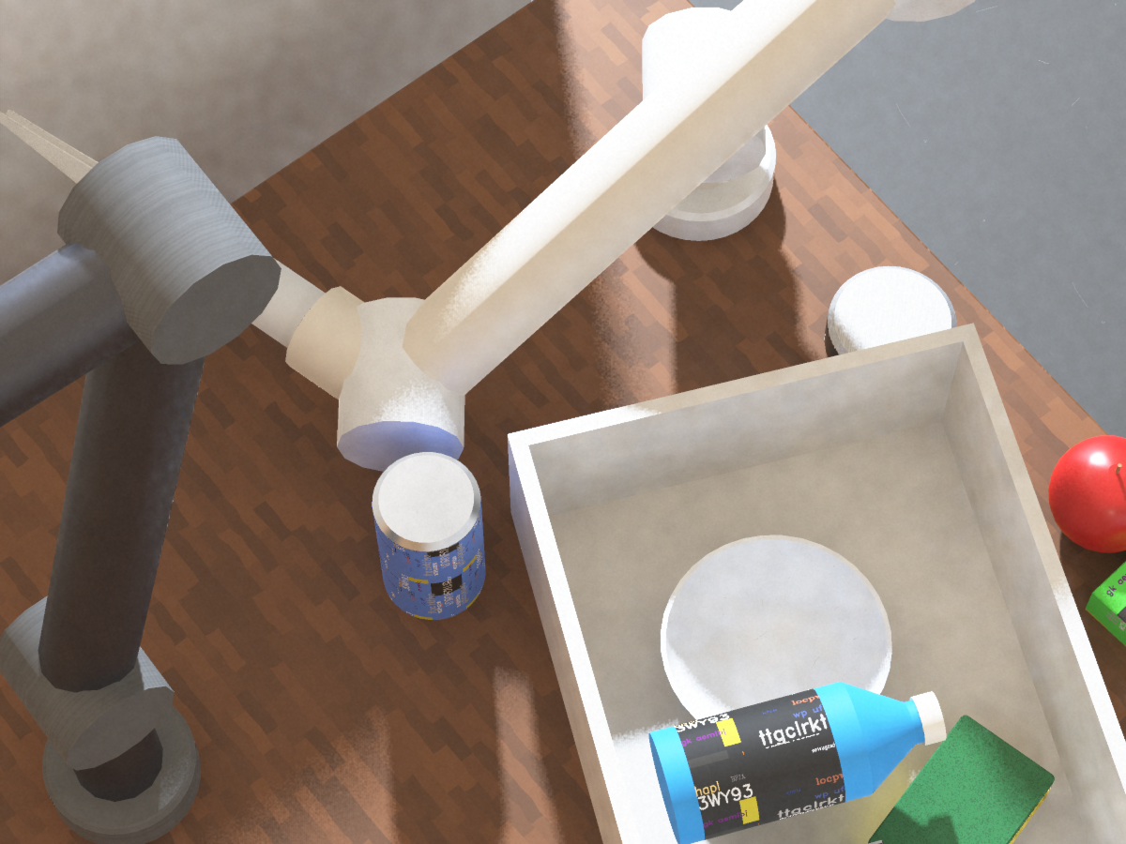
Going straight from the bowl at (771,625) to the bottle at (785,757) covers 0.16 m.
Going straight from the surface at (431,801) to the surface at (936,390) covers 0.42 m.
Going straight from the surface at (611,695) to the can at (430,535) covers 0.17 m.
